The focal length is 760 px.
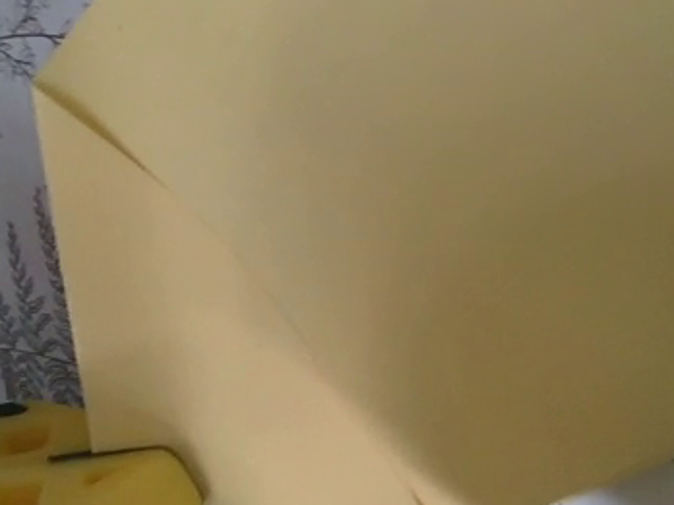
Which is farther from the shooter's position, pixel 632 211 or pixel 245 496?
pixel 245 496

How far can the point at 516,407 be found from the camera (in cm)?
10.5

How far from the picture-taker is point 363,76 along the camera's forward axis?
108 mm

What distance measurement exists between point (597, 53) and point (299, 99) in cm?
4.2

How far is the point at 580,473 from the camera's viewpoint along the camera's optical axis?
0.334 ft

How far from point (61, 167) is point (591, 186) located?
0.255ft

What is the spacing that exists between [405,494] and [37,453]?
65 mm

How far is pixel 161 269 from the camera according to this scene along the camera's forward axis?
0.122m

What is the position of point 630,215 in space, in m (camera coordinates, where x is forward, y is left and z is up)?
(0.092, -0.034, 0.004)

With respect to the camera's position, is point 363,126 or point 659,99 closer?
point 659,99

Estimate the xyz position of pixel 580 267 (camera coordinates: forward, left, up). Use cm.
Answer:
(9.7, -3.0, -0.2)

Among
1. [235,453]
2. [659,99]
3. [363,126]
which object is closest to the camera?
[659,99]

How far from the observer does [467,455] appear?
111mm

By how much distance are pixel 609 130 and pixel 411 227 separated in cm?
2.9

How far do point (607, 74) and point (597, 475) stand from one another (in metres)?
0.050

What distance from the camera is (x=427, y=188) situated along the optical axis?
0.348ft

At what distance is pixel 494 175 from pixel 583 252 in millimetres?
15

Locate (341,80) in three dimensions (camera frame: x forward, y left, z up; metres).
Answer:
(0.110, 0.000, 0.025)

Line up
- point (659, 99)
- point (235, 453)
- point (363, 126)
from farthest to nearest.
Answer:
point (235, 453)
point (363, 126)
point (659, 99)

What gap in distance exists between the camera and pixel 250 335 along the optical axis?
4.90 inches

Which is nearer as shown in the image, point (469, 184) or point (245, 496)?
point (469, 184)

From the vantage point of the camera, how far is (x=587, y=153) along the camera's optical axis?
0.094m

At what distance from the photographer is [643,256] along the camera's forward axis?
9.2 centimetres
